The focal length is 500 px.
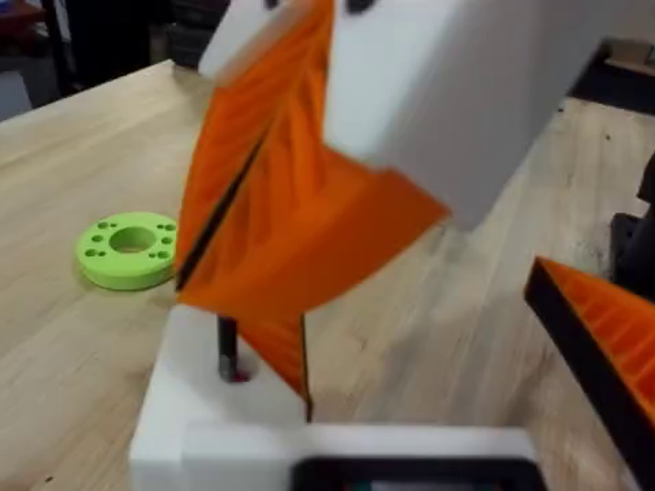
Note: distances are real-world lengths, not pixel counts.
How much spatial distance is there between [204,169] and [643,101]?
3.721 feet

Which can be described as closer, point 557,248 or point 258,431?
point 258,431

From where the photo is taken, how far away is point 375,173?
0.300 ft

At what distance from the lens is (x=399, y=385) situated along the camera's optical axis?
0.354 metres

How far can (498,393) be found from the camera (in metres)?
0.357

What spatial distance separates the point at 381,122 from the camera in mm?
85

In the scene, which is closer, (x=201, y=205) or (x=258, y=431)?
(x=258, y=431)

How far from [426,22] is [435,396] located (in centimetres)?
30.8

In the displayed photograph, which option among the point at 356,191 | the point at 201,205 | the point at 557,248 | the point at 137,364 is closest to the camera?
the point at 356,191

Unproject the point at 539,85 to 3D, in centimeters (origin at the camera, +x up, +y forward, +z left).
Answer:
(3.0, 9.5, -3.9)

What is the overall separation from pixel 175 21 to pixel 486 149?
2.710ft

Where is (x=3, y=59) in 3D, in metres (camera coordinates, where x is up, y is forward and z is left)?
(0.533, 1.382, 0.928)

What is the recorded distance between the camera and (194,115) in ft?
2.227

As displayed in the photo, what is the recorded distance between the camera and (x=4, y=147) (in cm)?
55.7

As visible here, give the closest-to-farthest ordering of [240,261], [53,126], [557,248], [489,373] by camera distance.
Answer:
1. [240,261]
2. [489,373]
3. [557,248]
4. [53,126]

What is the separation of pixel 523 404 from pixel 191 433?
311mm

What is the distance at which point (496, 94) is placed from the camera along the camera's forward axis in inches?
3.57

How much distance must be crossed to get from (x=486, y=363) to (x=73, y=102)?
2.033ft

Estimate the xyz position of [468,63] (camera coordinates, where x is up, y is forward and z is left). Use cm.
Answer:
(3.1, 8.5, -2.4)

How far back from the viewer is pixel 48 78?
2481mm

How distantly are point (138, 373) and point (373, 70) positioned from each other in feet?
1.007

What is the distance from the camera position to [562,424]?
13.49 inches

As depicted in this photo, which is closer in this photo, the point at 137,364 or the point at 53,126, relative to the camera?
the point at 137,364
